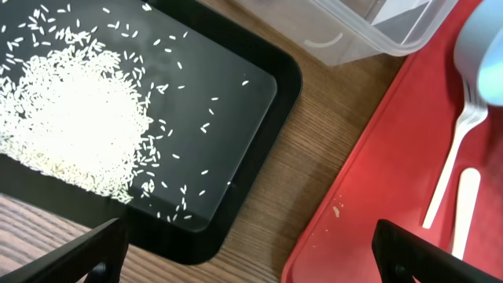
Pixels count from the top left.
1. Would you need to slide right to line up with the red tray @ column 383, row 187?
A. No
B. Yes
B.
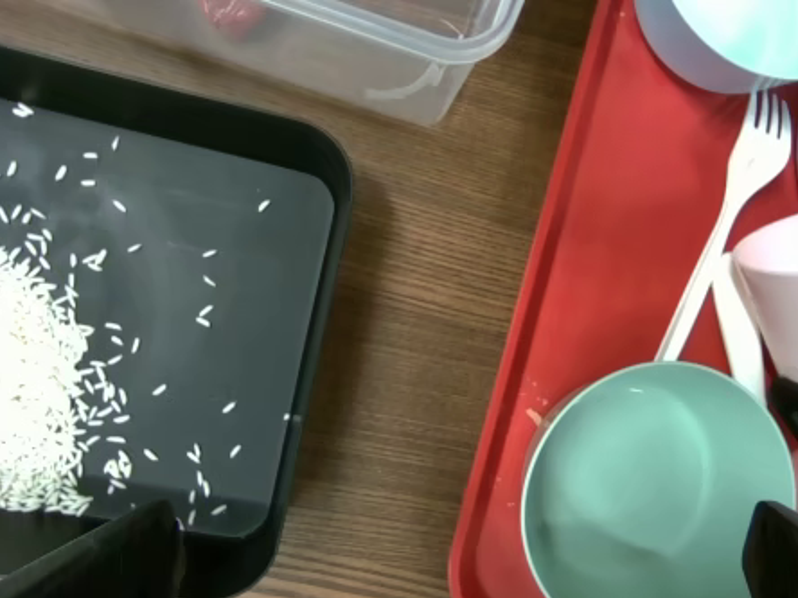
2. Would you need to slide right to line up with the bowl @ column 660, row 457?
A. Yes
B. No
A.
